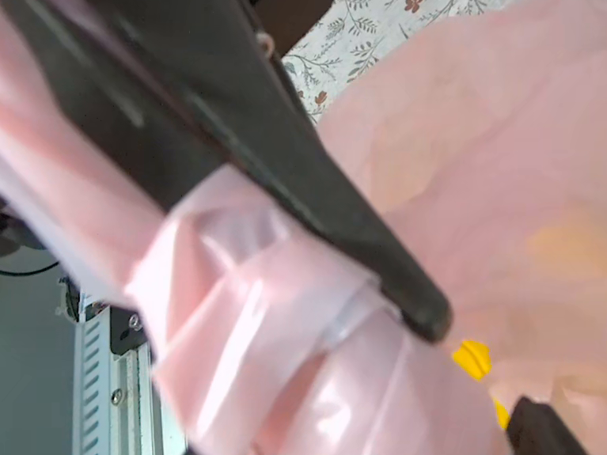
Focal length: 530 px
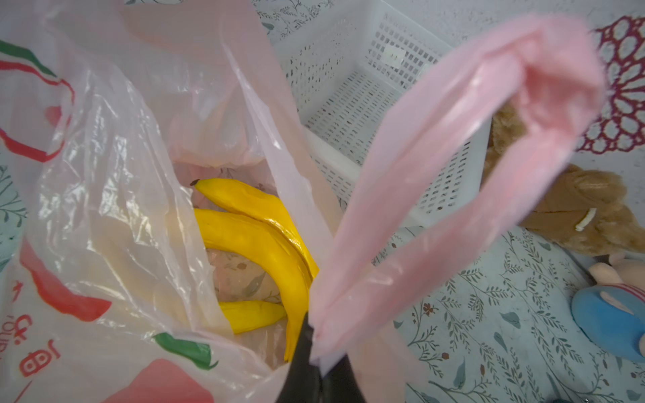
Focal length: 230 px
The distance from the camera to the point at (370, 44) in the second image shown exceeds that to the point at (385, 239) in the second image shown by 349 mm.
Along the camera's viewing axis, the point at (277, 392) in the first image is 65 mm out.
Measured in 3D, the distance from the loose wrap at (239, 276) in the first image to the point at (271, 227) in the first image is 6 mm.
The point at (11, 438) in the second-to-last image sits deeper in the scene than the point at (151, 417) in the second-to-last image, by 100 mm.
